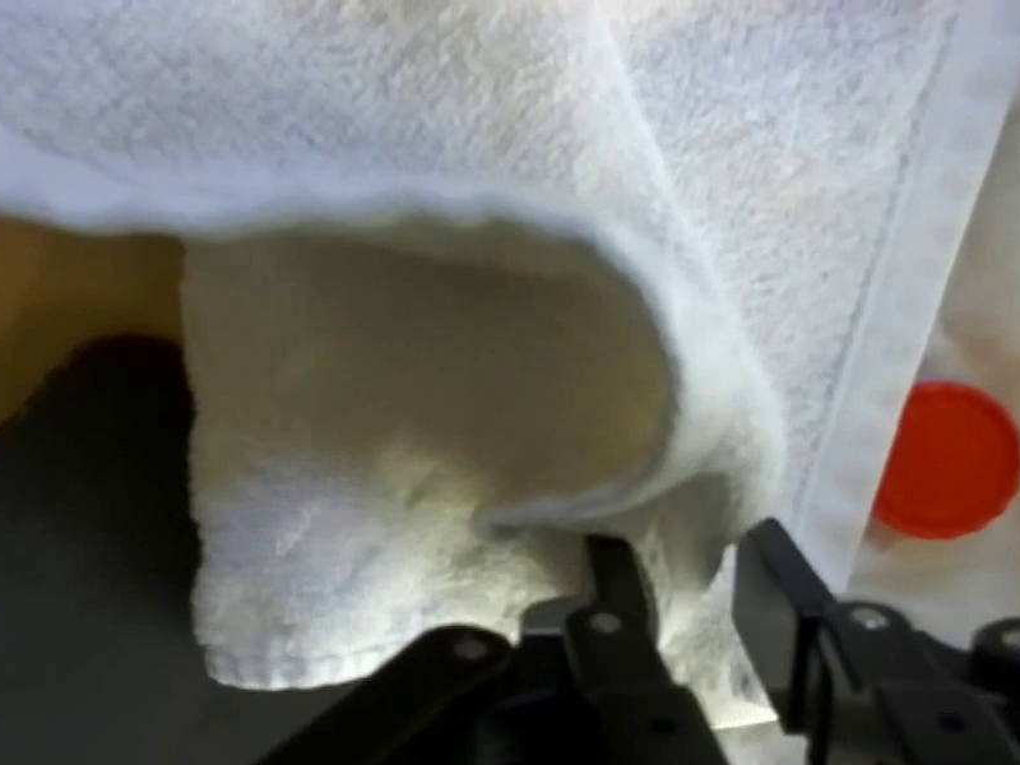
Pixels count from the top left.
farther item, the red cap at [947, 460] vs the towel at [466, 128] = the red cap
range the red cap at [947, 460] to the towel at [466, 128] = 0.12 metres
